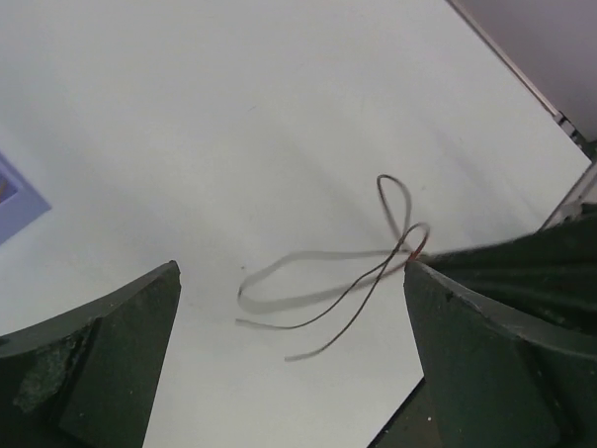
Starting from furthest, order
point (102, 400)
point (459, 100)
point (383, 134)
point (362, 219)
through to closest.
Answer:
1. point (459, 100)
2. point (383, 134)
3. point (362, 219)
4. point (102, 400)

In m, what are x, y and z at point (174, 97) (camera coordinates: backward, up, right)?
(-0.472, 0.156, -0.153)

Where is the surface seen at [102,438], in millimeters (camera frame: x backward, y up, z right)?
(-88, -50, -45)

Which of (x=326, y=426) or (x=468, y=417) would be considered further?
(x=326, y=426)

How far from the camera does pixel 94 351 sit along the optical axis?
85 millimetres

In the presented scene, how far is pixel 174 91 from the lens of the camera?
474 mm

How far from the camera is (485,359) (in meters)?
0.086

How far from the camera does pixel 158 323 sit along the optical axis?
124 mm

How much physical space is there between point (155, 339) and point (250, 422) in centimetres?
34.5

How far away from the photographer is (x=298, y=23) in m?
0.540

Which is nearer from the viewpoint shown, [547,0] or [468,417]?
[468,417]

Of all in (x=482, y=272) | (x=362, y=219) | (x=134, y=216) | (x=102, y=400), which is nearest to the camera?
(x=102, y=400)

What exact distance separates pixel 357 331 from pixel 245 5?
457 millimetres

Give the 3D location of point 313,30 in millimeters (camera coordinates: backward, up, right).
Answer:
(-544, 275, 22)

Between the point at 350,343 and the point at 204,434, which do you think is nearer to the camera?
the point at 204,434

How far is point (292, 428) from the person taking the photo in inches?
16.72

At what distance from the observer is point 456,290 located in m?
0.110

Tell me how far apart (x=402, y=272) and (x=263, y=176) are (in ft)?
0.707

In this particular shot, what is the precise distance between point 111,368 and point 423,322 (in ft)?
0.307

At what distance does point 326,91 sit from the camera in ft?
1.730

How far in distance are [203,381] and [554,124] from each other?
0.645 m

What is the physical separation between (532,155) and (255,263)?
1.507ft

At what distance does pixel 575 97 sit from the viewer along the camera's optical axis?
64.4 centimetres
